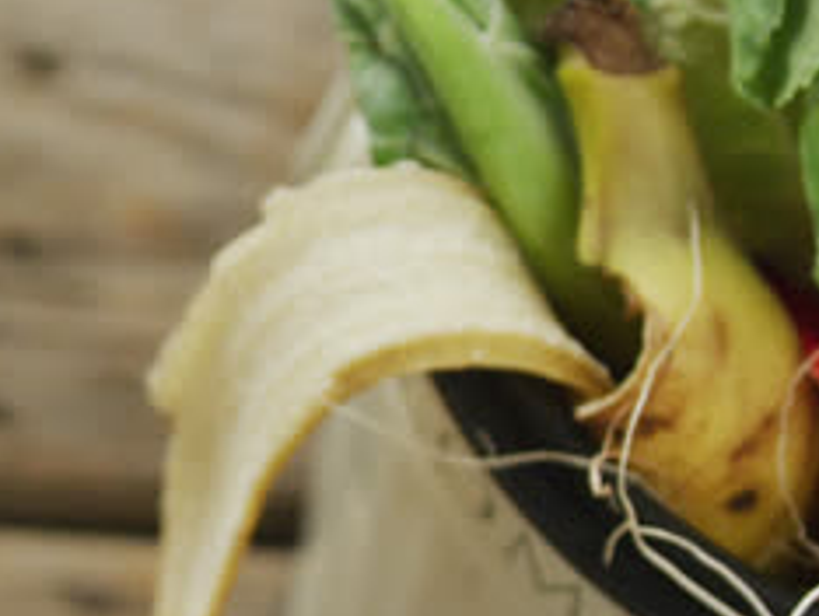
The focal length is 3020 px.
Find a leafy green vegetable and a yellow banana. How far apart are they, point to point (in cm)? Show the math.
Leafy green vegetable: at (432, 5), depth ≈ 57.2 cm
Yellow banana: at (687, 320), depth ≈ 55.1 cm
Gap across the image ≈ 7.6 cm
Depth gap = 57.2 - 55.1 = 2.1 cm
Straight-line distance = sqrt(gap across the image^2 + depth gap^2) = sqrt(7.6^2 + 2.1^2) = 7.9 cm
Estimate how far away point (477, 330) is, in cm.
54.2
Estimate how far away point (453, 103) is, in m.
0.573
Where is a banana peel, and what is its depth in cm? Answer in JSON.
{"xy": [320, 351], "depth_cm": 56.0}
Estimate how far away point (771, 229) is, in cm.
59.3
